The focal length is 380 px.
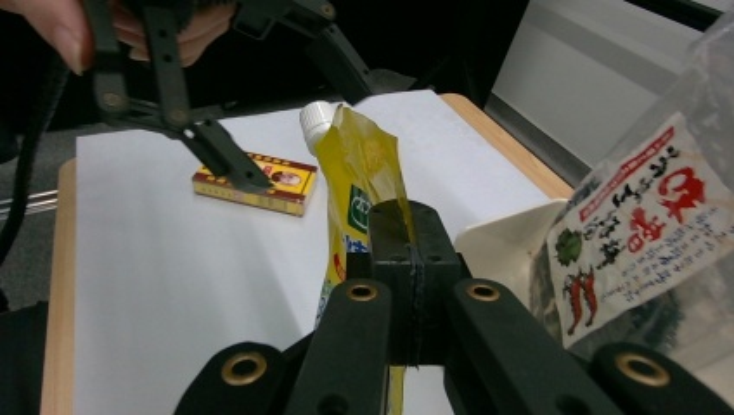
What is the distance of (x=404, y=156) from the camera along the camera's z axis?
0.49m

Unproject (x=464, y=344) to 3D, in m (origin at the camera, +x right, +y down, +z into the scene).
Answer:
(0.017, 0.024, 0.065)

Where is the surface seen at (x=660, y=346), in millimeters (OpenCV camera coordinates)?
(137, 65, 174)

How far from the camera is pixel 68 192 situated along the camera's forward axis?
0.39 m

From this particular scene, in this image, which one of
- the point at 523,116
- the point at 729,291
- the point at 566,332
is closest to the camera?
the point at 729,291

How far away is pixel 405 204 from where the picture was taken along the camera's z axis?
104 millimetres

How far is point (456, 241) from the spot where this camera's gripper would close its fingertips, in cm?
18.7

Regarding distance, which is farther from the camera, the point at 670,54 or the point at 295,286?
the point at 670,54

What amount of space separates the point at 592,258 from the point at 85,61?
281mm

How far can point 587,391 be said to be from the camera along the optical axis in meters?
0.05

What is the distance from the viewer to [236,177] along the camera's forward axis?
0.16 metres

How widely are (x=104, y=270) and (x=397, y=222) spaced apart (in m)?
0.33

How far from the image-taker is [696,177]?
0.594 feet

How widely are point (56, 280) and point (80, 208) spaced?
83 mm

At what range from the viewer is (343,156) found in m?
0.15

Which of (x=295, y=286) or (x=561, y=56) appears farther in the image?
(x=561, y=56)

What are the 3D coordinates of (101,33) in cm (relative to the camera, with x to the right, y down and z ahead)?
(-10.4, -6.8, 14.7)

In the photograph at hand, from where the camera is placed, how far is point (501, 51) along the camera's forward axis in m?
1.37

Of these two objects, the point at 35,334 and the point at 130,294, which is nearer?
the point at 130,294

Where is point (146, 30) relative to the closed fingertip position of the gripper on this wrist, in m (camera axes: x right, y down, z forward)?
(-0.101, -0.081, 0.044)

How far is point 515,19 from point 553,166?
0.61m

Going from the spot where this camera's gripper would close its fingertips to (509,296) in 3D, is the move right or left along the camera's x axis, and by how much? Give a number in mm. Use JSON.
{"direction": "right", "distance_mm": 18}

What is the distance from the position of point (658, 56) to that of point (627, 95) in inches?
5.65

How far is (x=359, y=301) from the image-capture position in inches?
2.70

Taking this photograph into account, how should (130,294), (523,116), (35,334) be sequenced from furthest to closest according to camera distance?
(523,116), (35,334), (130,294)

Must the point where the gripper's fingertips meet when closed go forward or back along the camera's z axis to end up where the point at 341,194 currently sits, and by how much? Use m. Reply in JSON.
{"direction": "forward", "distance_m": 0.044}

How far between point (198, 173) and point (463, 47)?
131.4 cm
